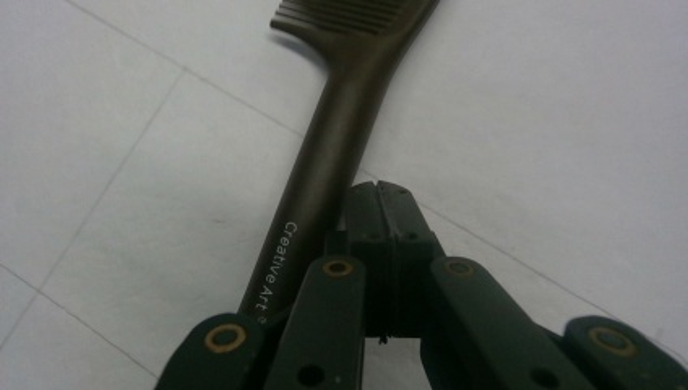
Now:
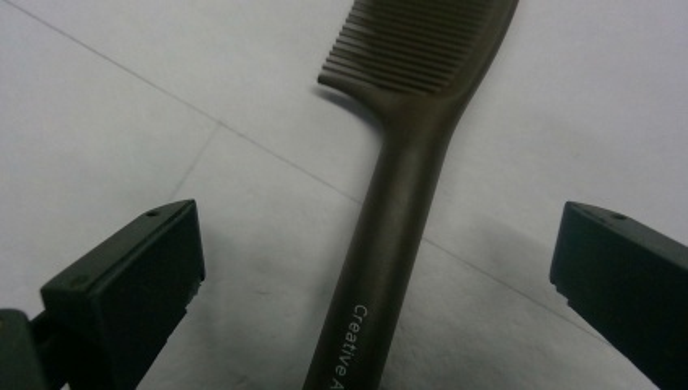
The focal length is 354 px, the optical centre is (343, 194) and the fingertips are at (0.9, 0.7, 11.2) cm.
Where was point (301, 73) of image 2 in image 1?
[258, 20]
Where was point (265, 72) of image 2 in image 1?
[225, 19]
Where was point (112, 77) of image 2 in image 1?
[91, 28]
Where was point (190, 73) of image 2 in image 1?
[159, 24]
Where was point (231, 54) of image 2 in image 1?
[195, 4]
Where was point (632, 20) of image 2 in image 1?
out of view
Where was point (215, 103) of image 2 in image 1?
[180, 50]
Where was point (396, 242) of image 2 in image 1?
[329, 165]
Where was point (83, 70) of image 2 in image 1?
[65, 23]
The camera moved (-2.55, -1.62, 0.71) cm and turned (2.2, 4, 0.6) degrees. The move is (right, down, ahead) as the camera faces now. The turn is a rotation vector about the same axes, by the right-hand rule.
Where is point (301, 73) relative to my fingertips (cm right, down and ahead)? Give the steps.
Same point in image 1: (258, 20)
Lens distortion: small
Corrected for the turn = (258, 20) rotated by (-2.2, -4, -0.6) degrees = (231, 34)
Parallax in x = 231 - 301 = -70 px
Pixels from centre = 231 - 343 = -112 px
Depth = (focal length × move right - pixels from centre × move ahead) / parallax = (354 × (-2.55) - (-112) × 0.71) / (-70) = (-902.7 - (-79.52)) / (-70) = -823.18 / (-70) = 11.8 cm
Right of the camera = (x - centre x) × depth / focal length = (301 - 343) × 11.8 / 354 = -1.4 cm
Down from the camera = (y - centre y) × depth / focal length = (73 - 194) × 11.8 / 354 = -4.0 cm
Offset = (right, down, depth) - fingertips = (-1.4, -4.0, 11.8) - (0.9, 0.7, 11.2) = (-2.3, -4.7, 0.6) cm
If I closed now, would that point be between the fingertips? no
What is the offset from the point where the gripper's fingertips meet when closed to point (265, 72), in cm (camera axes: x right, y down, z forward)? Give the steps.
Same point in image 1: (225, 19)
Lens distortion: small
Corrected for the turn = (225, 19) rotated by (-2.2, -4, -0.6) degrees = (197, 33)
Parallax in x = 197 - 265 = -68 px
Pixels from centre = 197 - 343 = -146 px
Depth = (focal length × move right - pixels from centre × move ahead) / parallax = (354 × (-2.55) - (-146) × 0.71) / (-68) = (-902.7 - (-103.66)) / (-68) = -799.04 / (-68) = 11.8 cm
Right of the camera = (x - centre x) × depth / focal length = (265 - 343) × 11.8 / 354 = -2.6 cm
Down from the camera = (y - centre y) × depth / focal length = (72 - 194) × 11.8 / 354 = -4.1 cm
Offset = (right, down, depth) - fingertips = (-2.6, -4.1, 11.8) - (0.9, 0.7, 11.2) = (-3.5, -4.8, 0.6) cm
If I closed now, would that point be between the fingertips? no
